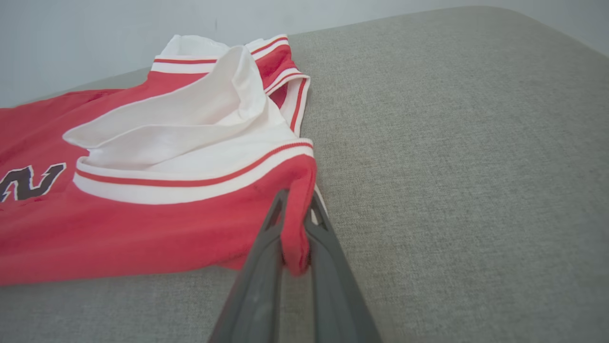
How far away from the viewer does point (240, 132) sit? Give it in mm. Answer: About 160 mm.
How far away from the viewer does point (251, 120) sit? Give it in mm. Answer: About 162 mm.
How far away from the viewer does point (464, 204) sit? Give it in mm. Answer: About 122 mm.
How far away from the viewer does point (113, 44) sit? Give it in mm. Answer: About 469 mm.
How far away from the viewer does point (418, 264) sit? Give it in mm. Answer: About 109 mm.
